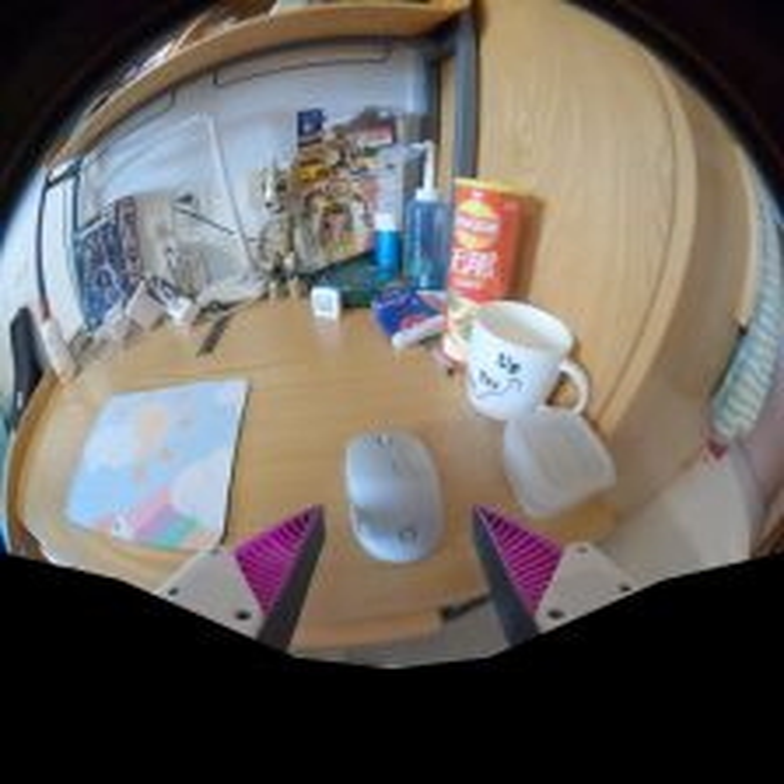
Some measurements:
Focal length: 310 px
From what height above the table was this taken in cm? The camera is 21.2 centimeters above the table.
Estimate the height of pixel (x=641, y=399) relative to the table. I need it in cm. Relative to the table, the height of pixel (x=641, y=399) is 8.8 centimeters.
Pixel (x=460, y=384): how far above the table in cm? Pixel (x=460, y=384) is 0.0 centimeters above the table.
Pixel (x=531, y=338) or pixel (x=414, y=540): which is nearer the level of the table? Of pixel (x=531, y=338) and pixel (x=414, y=540), pixel (x=414, y=540) is lower.
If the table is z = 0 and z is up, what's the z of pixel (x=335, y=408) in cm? Measured up from the table, pixel (x=335, y=408) is at 0.0 centimeters.
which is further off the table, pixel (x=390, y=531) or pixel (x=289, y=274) Of pixel (x=390, y=531) and pixel (x=289, y=274), pixel (x=289, y=274) is higher.
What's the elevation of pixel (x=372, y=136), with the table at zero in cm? Relative to the table, the height of pixel (x=372, y=136) is 29.1 centimeters.
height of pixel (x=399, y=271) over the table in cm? Measured up from the table, pixel (x=399, y=271) is at 2.7 centimeters.
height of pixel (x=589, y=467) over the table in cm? Measured up from the table, pixel (x=589, y=467) is at 4.5 centimeters.
